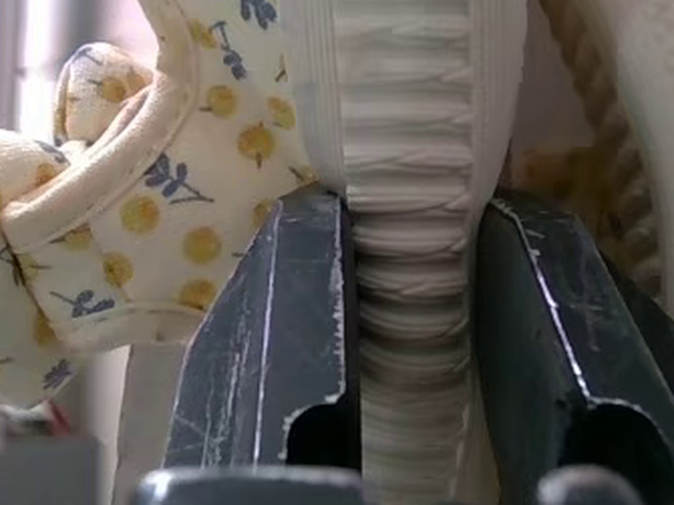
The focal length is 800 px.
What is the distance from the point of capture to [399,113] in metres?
0.080

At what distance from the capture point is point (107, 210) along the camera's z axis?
0.118m

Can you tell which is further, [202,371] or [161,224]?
[161,224]

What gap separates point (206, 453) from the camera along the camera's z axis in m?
0.062

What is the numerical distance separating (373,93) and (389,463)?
0.148 feet

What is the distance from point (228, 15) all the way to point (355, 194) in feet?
0.127

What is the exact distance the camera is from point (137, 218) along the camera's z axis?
0.387ft

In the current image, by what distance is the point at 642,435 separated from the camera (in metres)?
0.063

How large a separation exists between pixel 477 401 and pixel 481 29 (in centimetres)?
4.2

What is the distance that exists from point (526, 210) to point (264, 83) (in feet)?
0.140

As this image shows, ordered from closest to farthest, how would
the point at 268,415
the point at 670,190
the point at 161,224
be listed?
the point at 268,415, the point at 670,190, the point at 161,224

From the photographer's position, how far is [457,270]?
8.6 centimetres

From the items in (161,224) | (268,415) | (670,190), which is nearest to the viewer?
(268,415)

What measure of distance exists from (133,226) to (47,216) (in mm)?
13

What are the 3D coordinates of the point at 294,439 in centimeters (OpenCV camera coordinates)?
(-0.3, 1.4, 6.3)

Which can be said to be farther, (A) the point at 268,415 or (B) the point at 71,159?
(B) the point at 71,159

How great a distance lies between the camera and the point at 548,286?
7.1cm

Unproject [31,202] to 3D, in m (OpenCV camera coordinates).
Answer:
(-0.045, -0.008, 0.118)

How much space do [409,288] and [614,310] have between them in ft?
0.078

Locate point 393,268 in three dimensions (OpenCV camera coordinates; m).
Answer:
(0.006, 0.002, 0.086)

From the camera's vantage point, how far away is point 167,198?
11.7cm

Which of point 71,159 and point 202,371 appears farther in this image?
point 71,159

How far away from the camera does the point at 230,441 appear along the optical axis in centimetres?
6.2
